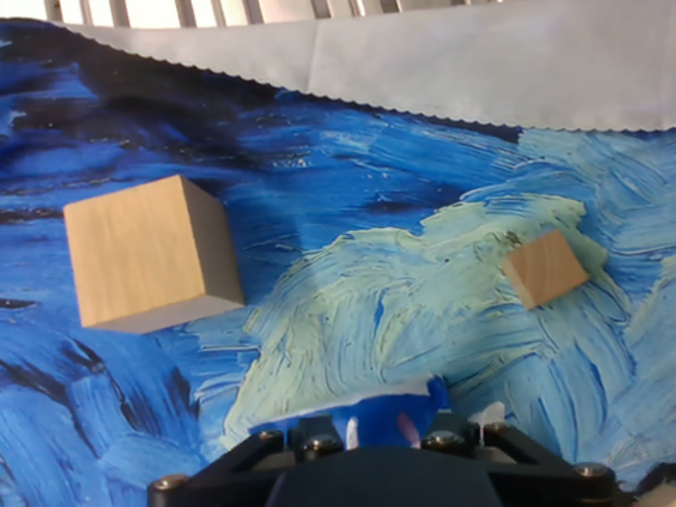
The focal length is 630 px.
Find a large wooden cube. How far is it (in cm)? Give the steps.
Pixel: (155, 269)
Edge pixels: (74, 274), (229, 238)
Apparent span = sqrt((229 - 74)^2 + (274 - 238)^2) = 159 px
Actual span ≈ 7.5 cm
Distance from the camera = focal length * actual span / apparent span = 630 * 7.5 / 159 = 29.7 cm
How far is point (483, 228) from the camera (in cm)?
34.0
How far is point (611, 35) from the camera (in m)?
0.349
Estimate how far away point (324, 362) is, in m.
0.332
